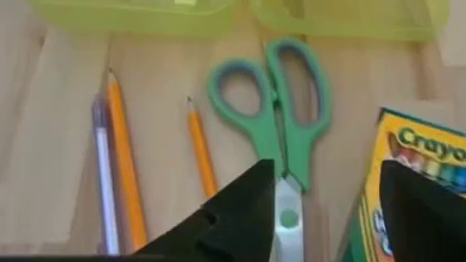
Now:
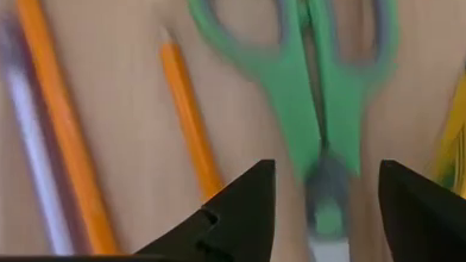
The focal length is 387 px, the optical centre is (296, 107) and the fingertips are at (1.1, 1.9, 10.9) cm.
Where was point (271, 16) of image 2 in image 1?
[255, 97]
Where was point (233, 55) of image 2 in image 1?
[232, 118]
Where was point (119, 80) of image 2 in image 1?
[161, 134]
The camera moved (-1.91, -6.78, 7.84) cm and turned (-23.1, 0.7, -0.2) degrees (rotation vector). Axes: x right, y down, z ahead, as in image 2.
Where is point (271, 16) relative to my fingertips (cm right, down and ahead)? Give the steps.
In image 1: (255, 97)
Lens distortion: small
Without the rotation = (255, 97) rotated by (23.1, -0.7, 0.2) degrees = (246, -70)
Disparity in y = -70 - 16 = -86 px
Pixels from centre = -70 - 107 = -177 px
Depth = (focal length * move down - pixels from centre * move ahead) / disparity = (387 * (-6.78) - (-177) * 7.84) / (-86) = (-2623.86 - (-1387.68)) / (-86) = -1236.18 / (-86) = 14.4 cm
Right of the camera = (x - centre x) * depth / focal length = (271 - 296) * 14.4 / 387 = -0.9 cm
Down from the camera = (y - centre y) * depth / focal length = (16 - 107) * 14.4 / 387 = -3.4 cm
From the fingertips = (right, down, depth) - fingertips = (-0.9, -3.4, 14.4) - (1.1, 1.9, 10.9) = (-2.0, -5.3, 3.5) cm
Between the fingers? no
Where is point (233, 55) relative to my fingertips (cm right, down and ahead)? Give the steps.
In image 1: (232, 118)
Lens distortion: small
Without the rotation = (232, 118) rotated by (23.1, -0.7, 0.2) degrees = (222, -46)
Disparity in y = -46 - 55 = -101 px
Pixels from centre = -46 - 107 = -153 px
Depth = (focal length * move down - pixels from centre * move ahead) / disparity = (387 * (-6.78) - (-153) * 7.84) / (-101) = (-2623.86 - (-1199.52)) / (-101) = -1424.34 / (-101) = 14.1 cm
Right of the camera = (x - centre x) * depth / focal length = (233 - 296) * 14.1 / 387 = -2.3 cm
Down from the camera = (y - centre y) * depth / focal length = (55 - 107) * 14.1 / 387 = -1.9 cm
From the fingertips = (right, down, depth) - fingertips = (-2.3, -1.9, 14.1) - (1.1, 1.9, 10.9) = (-3.4, -3.8, 3.2) cm
Between the fingers? no
